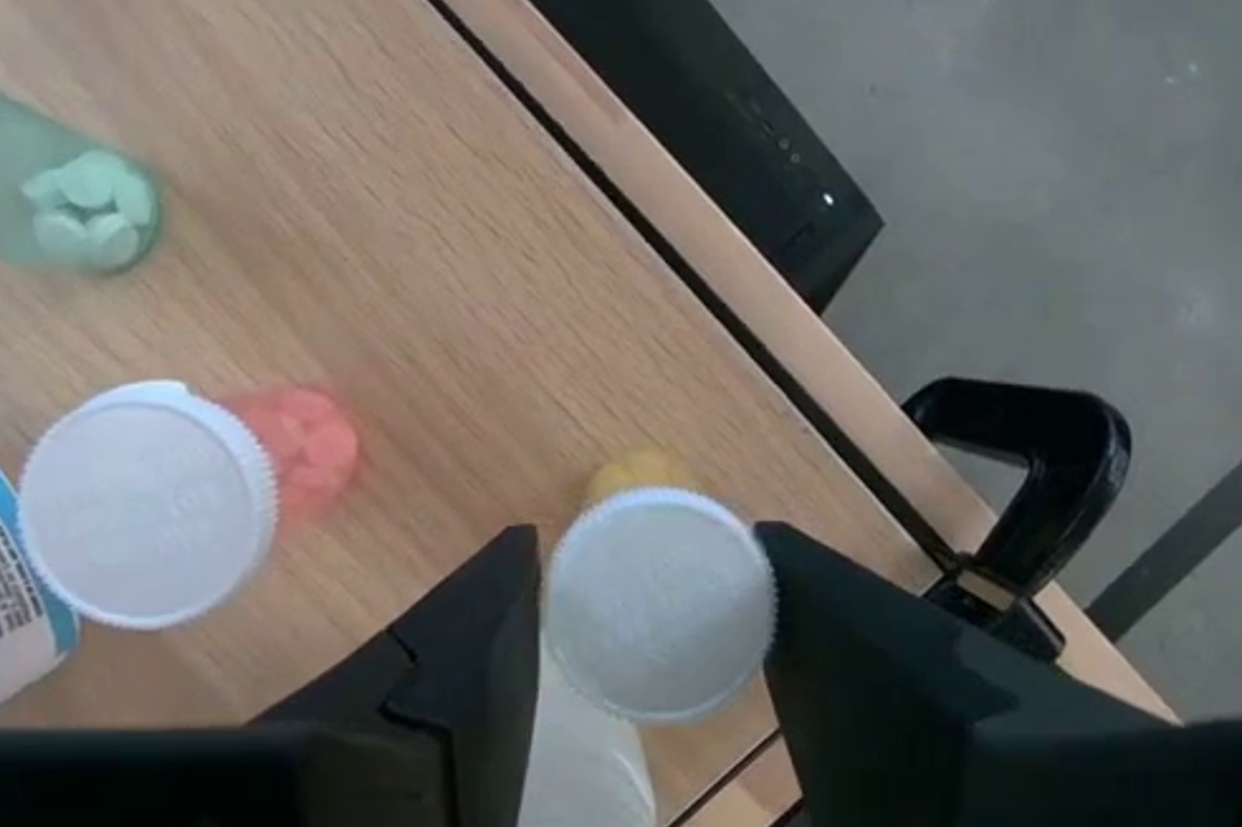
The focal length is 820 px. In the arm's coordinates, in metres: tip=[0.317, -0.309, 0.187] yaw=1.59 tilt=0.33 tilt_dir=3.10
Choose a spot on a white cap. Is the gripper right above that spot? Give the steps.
White cap: pixel (145, 481)
Going straight down, the gripper lands at: (660, 555)
Offset right in the image ≈ -0.058 m
Offset up in the image ≈ 0.012 m
Image right, in the arm's axes = (cos(yaw), sin(yaw)) = (cos(1.59), sin(1.59)) = (-0.019, 1.000)
Image up, in the arm's axes = (-sin(yaw), cos(yaw)) = (-1.000, -0.019)
Move = offset right × image right + offset up × image up = -0.058 × (-0.019, 1.000) + 0.012 × (-1.000, -0.019) = (-0.011, -0.058) m
New position = tip + move = (0.317, -0.309) + (-0.011, -0.058) = (0.306, -0.367) m
Length of the move = √((-0.011)² + (-0.058)²) = 0.059 m
Lined up (within 0.02 m)? 0.059 ≥ 0.02, so no
